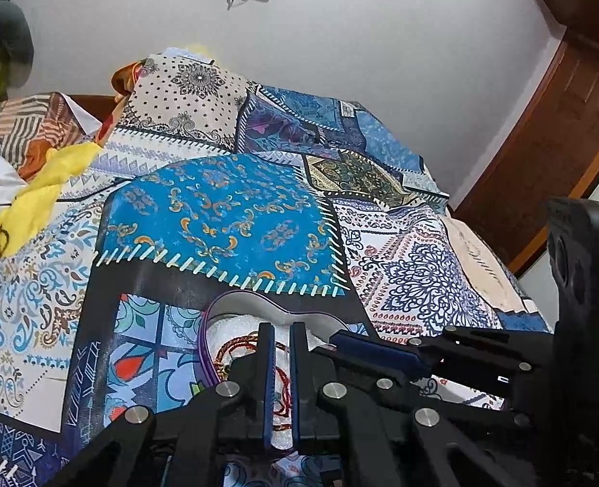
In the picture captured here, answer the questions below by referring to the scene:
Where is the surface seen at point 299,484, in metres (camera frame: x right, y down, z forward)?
(0.002, 0.135, 0.126)

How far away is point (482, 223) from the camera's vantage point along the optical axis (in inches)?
74.97

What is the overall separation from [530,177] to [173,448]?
2238 mm

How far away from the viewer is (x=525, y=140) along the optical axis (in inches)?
61.92

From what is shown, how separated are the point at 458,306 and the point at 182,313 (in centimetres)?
22.9

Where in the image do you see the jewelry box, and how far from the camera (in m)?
[237, 304], 0.179 m

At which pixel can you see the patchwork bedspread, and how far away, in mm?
(218,217), 262 mm

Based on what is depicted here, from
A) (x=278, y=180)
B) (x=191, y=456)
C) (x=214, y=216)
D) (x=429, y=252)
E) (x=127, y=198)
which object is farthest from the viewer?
(x=278, y=180)

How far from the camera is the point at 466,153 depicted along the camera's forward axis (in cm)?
190.8

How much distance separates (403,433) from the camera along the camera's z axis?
0.06 metres

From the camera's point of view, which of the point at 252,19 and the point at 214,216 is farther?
the point at 252,19

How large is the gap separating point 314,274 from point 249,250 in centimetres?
6.2

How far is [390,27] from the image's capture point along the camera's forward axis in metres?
1.18

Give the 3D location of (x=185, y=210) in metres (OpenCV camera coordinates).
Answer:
(-0.096, -0.029, 0.238)

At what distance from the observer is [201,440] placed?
5.5 centimetres

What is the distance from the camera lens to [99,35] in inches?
33.89

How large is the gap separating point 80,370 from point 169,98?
1.579ft

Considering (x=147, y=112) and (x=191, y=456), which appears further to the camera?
(x=147, y=112)

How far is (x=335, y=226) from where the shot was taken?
314mm

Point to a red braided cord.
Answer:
[232,352]
